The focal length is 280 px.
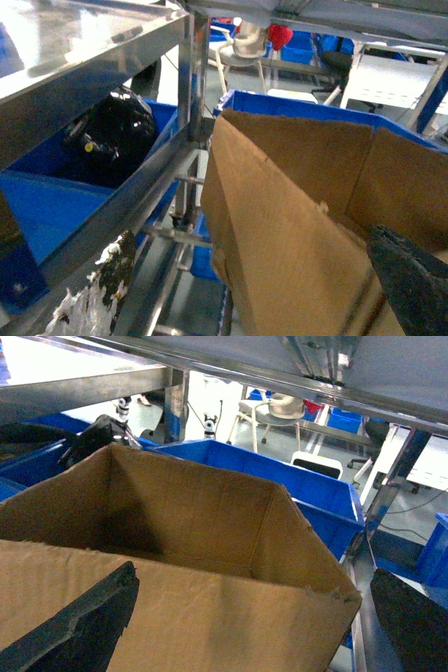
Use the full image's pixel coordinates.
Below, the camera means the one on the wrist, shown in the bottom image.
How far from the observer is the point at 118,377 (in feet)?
2.196

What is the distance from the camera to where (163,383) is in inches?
32.53

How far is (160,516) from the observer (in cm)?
54.1

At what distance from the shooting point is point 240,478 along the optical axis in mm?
517

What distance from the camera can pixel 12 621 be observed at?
0.224 meters

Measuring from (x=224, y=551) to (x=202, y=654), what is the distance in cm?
33.3

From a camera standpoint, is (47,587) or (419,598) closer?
(419,598)

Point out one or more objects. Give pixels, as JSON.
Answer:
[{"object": "steel rail", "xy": [280, 375]}]

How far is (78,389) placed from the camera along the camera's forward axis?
1.918 feet

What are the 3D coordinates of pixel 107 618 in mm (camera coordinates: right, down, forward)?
(-34, 31, 79)

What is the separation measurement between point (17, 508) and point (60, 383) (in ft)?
1.214

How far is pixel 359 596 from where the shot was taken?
0.235 meters

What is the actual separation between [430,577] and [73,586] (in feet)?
2.772

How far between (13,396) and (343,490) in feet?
2.574

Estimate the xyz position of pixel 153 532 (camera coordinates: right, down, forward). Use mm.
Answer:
(-146, 45, 554)

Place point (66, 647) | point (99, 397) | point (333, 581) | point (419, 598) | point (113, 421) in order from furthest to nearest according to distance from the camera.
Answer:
point (113, 421) > point (99, 397) > point (333, 581) > point (419, 598) > point (66, 647)

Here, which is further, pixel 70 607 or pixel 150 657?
pixel 150 657

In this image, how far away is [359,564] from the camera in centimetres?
77.4
